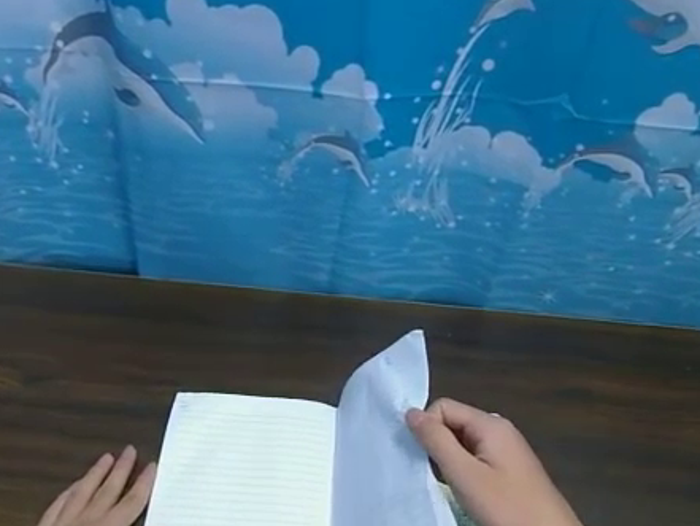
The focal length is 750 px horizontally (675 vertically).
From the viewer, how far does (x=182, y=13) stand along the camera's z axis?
55.4 centimetres

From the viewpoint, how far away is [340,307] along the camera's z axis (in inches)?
29.65

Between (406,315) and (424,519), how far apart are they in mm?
329

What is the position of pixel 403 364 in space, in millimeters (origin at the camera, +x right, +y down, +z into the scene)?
(39, 83, 549)

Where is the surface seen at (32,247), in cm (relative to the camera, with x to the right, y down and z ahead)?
(-33.8, -1.8, 78.5)

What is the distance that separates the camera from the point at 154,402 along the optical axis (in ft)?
2.08

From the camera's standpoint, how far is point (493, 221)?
0.69m

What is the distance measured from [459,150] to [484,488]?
0.33 m

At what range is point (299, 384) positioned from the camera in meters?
0.65

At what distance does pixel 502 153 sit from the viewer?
0.64m

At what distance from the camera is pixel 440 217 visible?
69.4cm

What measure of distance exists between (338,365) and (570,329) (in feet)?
0.82

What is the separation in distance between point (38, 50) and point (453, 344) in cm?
46.5

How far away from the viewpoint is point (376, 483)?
1.657 ft

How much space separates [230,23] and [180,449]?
1.209ft

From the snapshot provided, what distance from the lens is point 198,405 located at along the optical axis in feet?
2.06

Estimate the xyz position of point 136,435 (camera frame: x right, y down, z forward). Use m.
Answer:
(-0.180, 0.161, 0.611)

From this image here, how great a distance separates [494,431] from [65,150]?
483mm
